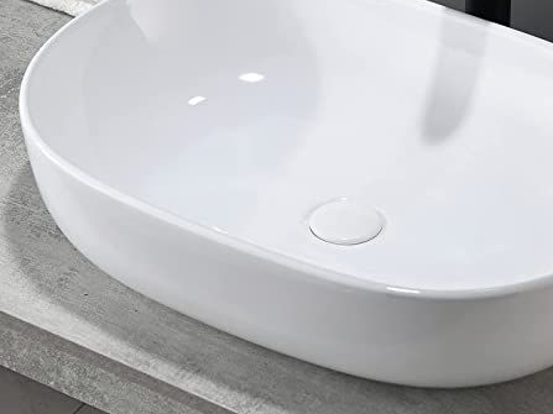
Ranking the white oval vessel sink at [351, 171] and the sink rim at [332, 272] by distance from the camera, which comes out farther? The white oval vessel sink.
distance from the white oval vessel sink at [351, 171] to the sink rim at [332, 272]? 31.0cm.
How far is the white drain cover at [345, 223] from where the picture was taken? 181.9cm.
